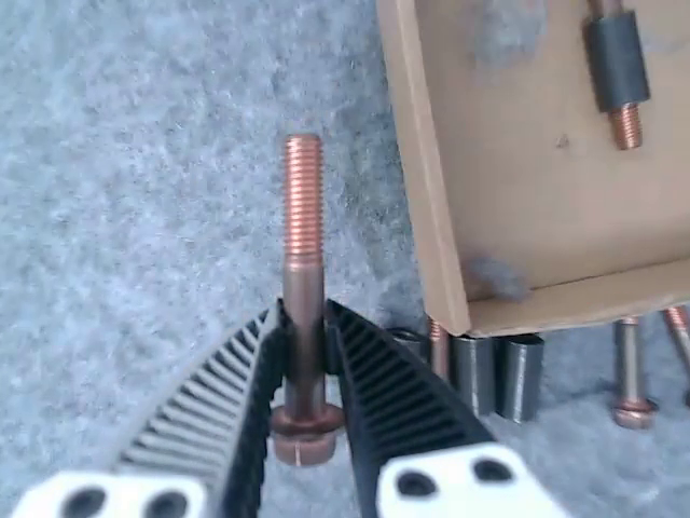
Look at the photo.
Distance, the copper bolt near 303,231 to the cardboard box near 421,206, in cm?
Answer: approximately 6.4 cm
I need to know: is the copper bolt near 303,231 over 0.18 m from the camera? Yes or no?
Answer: no
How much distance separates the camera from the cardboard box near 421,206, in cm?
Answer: approximately 17.3 cm
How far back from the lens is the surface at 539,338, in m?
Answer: approximately 0.196 m
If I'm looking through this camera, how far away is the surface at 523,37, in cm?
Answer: approximately 18.6 cm
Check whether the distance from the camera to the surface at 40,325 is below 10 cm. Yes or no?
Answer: no
